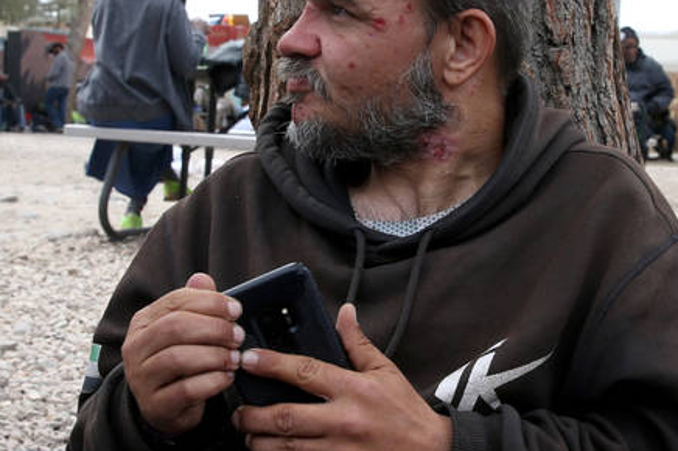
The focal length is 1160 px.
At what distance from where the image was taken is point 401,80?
182cm

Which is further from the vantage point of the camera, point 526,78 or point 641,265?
point 526,78

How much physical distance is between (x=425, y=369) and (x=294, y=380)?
0.97 ft

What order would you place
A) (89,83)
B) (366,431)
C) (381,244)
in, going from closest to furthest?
1. (366,431)
2. (381,244)
3. (89,83)

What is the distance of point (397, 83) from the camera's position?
1819 mm

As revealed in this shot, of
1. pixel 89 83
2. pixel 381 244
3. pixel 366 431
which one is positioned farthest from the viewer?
pixel 89 83

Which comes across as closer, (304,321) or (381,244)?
(304,321)

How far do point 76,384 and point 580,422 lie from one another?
9.64 feet

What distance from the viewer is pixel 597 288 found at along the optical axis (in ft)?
5.29

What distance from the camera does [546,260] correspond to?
5.43 ft

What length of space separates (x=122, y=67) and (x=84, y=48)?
2534 cm

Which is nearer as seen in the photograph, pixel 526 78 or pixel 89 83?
pixel 526 78

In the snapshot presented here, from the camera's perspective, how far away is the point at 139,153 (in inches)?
292

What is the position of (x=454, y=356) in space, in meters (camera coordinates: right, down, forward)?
(0.17, 0.19, 1.65)

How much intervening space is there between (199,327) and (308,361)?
139mm

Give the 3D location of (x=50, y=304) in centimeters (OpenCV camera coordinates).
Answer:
(-134, 37, 555)

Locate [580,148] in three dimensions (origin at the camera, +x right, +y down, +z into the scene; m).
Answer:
(0.38, -0.12, 1.78)

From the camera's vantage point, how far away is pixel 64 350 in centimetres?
465

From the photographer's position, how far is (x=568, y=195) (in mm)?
1709

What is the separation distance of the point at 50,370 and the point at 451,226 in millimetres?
2966

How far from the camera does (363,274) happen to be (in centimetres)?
173

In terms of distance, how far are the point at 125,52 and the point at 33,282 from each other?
5.88ft

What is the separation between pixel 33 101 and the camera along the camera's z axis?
89.1 ft
